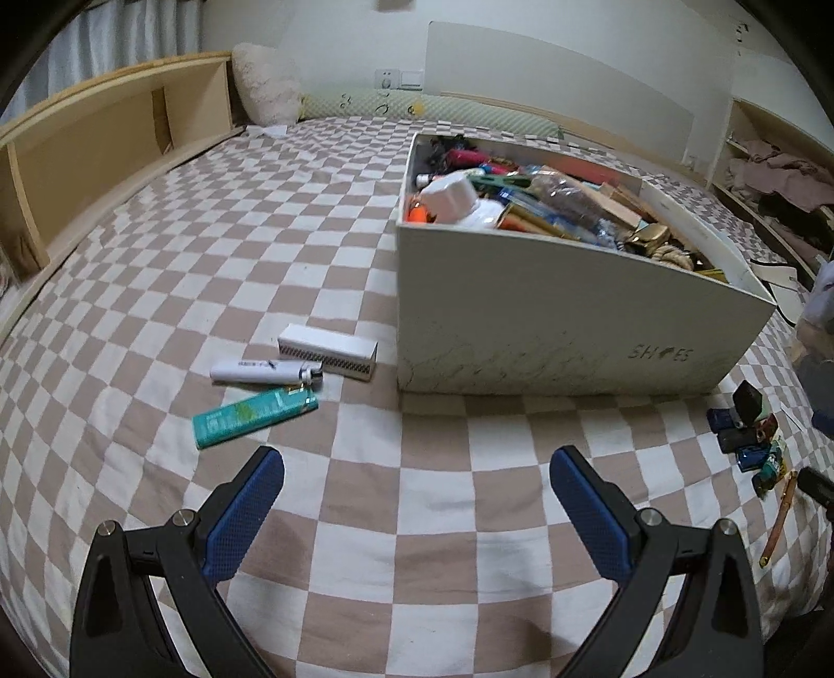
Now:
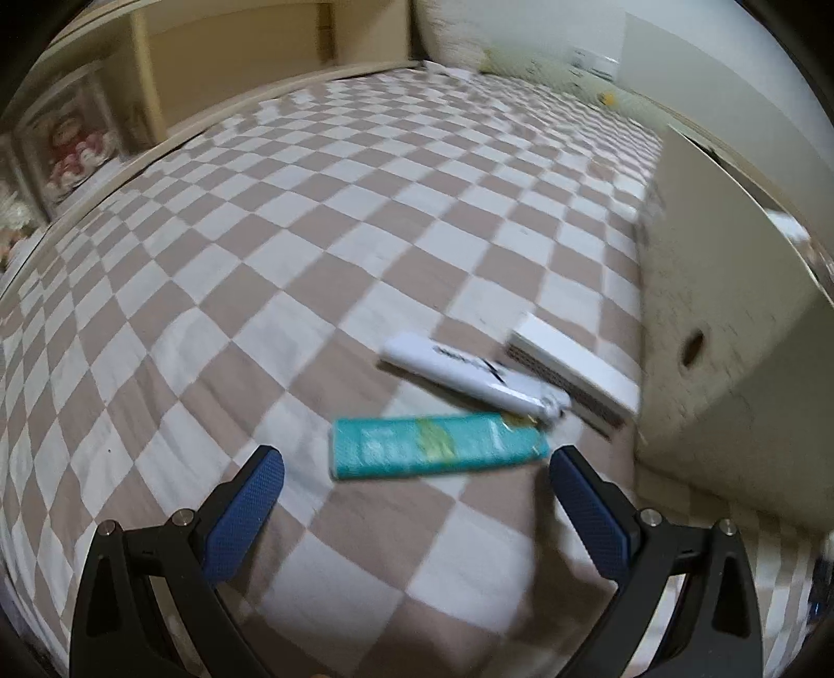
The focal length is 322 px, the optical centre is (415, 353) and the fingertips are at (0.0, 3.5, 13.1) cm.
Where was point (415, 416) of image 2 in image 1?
[233, 403]
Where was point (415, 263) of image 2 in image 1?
[230, 317]
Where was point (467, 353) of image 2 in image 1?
[258, 360]
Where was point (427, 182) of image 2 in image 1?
[238, 253]
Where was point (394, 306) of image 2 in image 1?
[219, 348]
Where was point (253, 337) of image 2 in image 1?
[145, 391]
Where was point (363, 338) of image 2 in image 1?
[203, 371]
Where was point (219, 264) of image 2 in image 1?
[115, 355]
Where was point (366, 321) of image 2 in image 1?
[204, 361]
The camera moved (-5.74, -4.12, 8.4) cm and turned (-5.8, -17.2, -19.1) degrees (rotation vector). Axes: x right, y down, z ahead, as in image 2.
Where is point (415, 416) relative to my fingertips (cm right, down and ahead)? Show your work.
Same point in image 1: (233, 403)
Lens distortion: large, but it has little effect on this depth
With the camera's turn undone = (233, 403) rotated by (5.8, 17.2, 19.1) degrees = (343, 327)
Shift in y = 327 - 416 = -89 px
Pixels from centre = 327 - 353 = -26 px
Depth = (focal length · move down - pixels from centre · move ahead) / shift = (322 · (-4.12) - (-26) · 8.4) / (-89) = (-1326.64 - (-218.4)) / (-89) = -1108.24 / (-89) = 12.5 cm
Right of the camera = (x - centre x) · depth / focal length = (415 - 415) · 12.5 / 322 = 0.0 cm
Down from the camera = (y - centre y) · depth / focal length = (416 - 353) · 12.5 / 322 = 2.4 cm
From the fingertips = (right, down, depth) - fingertips = (0.0, 2.4, 12.5) - (0.0, 3.5, 13.1) = (0.0, -1.1, -0.6) cm
Between the fingers? maybe
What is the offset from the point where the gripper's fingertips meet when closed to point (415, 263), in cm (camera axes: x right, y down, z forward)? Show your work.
Same point in image 1: (230, 317)
Lens distortion: too large to triangulate
Estimated depth ≈ 17.4 cm
Right of the camera = (x - centre x) · depth / focal length = (415 - 415) · 17.4 / 322 = 0.0 cm
Down from the camera = (y - centre y) · depth / focal length = (263 - 353) · 17.4 / 322 = -4.9 cm
From the fingertips = (right, down, depth) - fingertips = (0.0, -4.9, 17.4) - (0.0, 3.5, 13.1) = (0.0, -8.4, 4.3) cm
Between the fingers? no
